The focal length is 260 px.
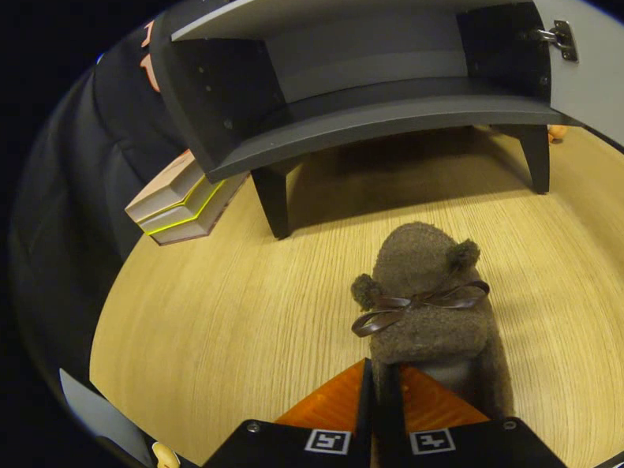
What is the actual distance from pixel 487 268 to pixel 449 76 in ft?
1.355

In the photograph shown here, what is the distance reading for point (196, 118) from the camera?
0.645ft

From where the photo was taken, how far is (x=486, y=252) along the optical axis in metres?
0.180

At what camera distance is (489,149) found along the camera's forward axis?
11.33 inches

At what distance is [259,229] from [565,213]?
1.187 ft

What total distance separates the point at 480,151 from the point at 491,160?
0.032 metres

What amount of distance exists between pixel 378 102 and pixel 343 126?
9.0 centimetres

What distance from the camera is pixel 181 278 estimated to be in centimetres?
33.9

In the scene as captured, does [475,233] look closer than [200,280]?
Yes

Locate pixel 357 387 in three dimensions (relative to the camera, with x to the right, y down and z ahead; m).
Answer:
(0.017, 0.084, 0.102)

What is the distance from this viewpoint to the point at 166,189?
336 mm

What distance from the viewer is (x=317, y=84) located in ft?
1.305

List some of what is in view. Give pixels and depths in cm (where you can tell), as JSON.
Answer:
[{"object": "shoe cabinet", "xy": [373, 118], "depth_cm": 18.4}, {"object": "metal hinge", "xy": [561, 39]}, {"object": "pale wood-grain floor", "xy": [207, 327], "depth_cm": 24.9}]

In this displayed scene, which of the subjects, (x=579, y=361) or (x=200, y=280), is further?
(x=200, y=280)

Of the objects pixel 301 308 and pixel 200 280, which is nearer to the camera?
pixel 301 308

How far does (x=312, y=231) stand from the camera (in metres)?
0.290

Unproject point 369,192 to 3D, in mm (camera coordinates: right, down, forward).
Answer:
(67, -57, 303)

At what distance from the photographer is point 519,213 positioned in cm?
19.3
